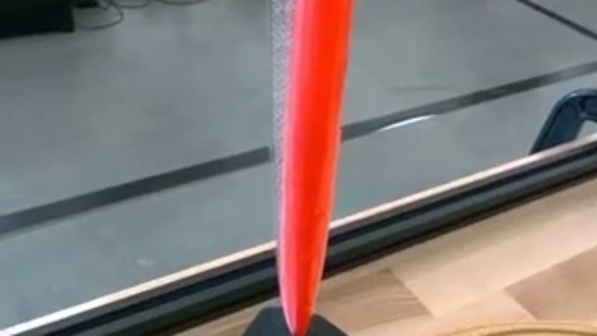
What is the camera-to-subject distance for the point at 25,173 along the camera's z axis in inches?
67.29

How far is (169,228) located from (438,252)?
129.3cm

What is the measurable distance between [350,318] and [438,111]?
2.011m

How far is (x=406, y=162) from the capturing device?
1994mm

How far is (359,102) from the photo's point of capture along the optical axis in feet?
7.431

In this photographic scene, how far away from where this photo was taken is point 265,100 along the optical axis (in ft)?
7.206

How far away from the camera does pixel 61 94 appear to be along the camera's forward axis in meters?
2.069

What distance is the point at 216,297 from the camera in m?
0.315

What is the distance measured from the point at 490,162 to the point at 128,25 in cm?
153.8

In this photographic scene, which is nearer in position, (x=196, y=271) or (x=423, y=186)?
(x=196, y=271)

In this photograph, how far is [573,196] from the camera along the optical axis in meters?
0.463

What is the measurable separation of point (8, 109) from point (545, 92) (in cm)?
198.0

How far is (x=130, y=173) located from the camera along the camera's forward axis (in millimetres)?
1773

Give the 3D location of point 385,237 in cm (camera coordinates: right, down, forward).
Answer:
(5.3, 4.4, 38.2)

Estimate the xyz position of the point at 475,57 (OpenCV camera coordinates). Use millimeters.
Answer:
(733, -454, 2671)

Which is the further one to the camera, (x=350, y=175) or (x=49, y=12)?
(x=49, y=12)

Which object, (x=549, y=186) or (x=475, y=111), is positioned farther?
(x=475, y=111)

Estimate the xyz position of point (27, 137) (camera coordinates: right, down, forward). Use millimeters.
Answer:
(-846, -95, 1846)

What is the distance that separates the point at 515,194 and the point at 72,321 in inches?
12.12

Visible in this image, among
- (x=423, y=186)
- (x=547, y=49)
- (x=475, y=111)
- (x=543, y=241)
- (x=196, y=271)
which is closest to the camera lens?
(x=196, y=271)

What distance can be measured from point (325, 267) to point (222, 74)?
2012 mm

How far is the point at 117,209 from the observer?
163.5cm

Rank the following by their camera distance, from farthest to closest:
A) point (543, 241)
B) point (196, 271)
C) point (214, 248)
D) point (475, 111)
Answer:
point (475, 111) > point (214, 248) > point (543, 241) > point (196, 271)
